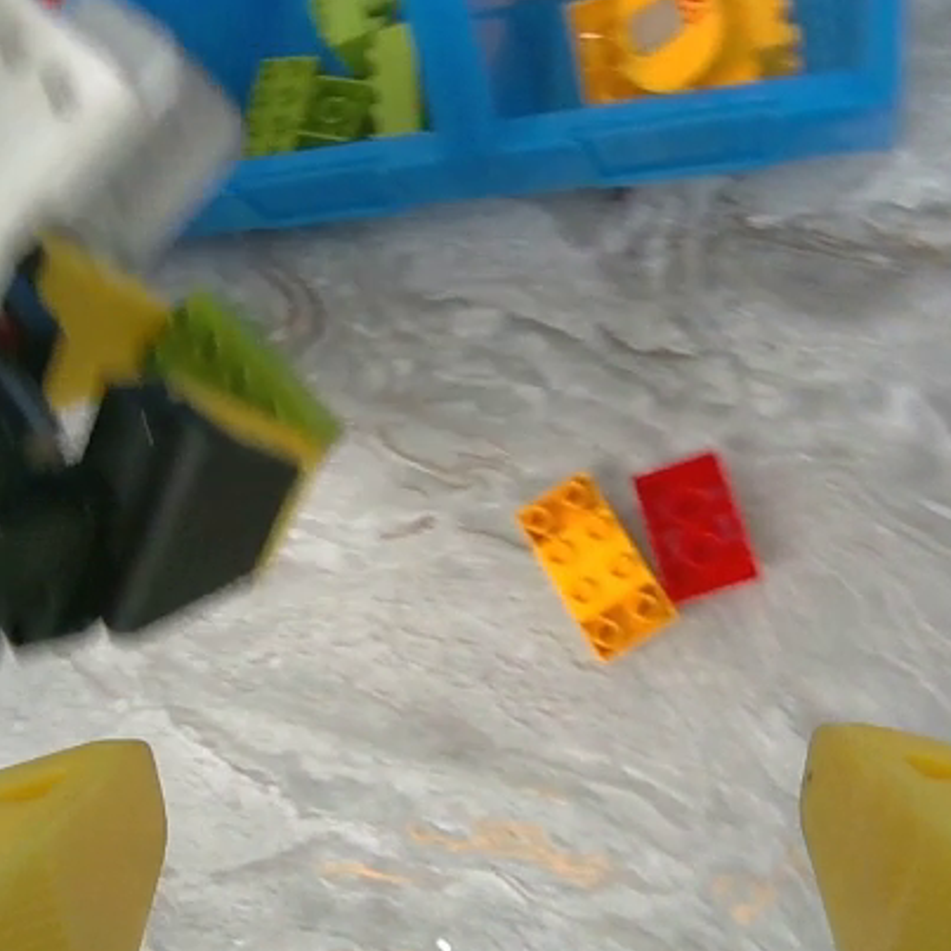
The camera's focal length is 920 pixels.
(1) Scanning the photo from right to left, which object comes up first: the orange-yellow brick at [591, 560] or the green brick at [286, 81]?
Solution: The orange-yellow brick.
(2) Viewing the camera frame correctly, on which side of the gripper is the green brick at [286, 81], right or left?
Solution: Left.
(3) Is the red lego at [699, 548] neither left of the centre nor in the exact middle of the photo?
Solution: Yes.
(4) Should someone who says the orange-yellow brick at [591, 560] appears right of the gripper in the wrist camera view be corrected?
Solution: No.
